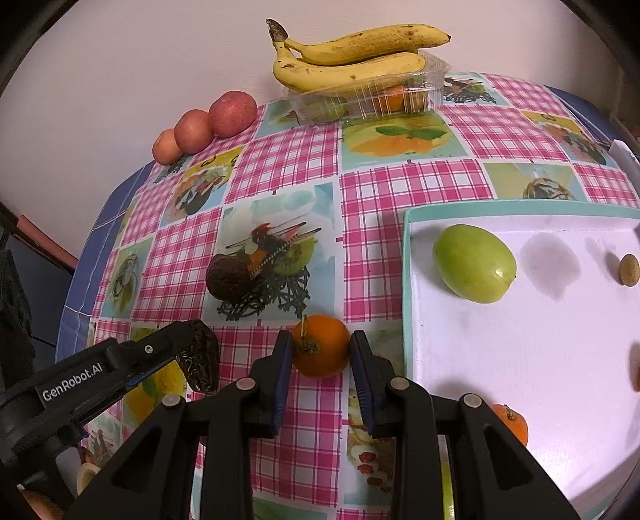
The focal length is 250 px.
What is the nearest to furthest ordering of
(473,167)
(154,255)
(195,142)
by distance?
(473,167) < (154,255) < (195,142)

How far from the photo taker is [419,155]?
18.0cm

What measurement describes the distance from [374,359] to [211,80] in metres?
0.476

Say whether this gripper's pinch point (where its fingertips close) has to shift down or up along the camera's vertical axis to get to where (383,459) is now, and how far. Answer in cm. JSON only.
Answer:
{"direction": "down", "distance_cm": 6.9}

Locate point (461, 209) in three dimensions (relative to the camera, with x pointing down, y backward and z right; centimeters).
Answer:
(-4.0, -12.8, 8.7)

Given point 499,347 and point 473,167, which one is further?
point 473,167

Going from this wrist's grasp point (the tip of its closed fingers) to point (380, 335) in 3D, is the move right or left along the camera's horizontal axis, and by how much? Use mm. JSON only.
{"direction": "right", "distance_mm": 36}

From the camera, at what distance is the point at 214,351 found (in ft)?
0.520

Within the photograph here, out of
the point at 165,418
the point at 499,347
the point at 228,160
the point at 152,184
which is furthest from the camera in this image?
the point at 152,184

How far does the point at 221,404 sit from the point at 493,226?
177 millimetres

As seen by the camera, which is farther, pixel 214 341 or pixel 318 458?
pixel 214 341

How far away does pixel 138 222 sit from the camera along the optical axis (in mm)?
309

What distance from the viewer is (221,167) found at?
10.90 inches

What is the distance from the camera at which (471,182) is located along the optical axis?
154 millimetres

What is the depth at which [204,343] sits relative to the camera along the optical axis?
0.154m

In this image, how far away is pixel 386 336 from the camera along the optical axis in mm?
139

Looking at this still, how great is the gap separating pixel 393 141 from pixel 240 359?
22.6 cm

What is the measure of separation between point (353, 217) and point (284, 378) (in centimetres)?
13.0

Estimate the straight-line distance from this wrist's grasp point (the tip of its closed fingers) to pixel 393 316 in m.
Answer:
0.047

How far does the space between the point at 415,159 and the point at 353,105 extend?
99 mm

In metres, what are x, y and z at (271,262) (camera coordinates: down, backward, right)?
(-0.010, -0.188, -0.037)

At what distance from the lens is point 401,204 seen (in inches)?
6.65

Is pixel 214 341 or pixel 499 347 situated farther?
pixel 214 341

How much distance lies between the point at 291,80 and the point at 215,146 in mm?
195

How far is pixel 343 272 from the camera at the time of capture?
0.166m

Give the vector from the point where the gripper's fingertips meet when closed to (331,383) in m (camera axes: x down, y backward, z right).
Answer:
(0.029, -0.008, 0.007)

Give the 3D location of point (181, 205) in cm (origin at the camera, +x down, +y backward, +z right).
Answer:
(-8.9, -27.1, -17.7)
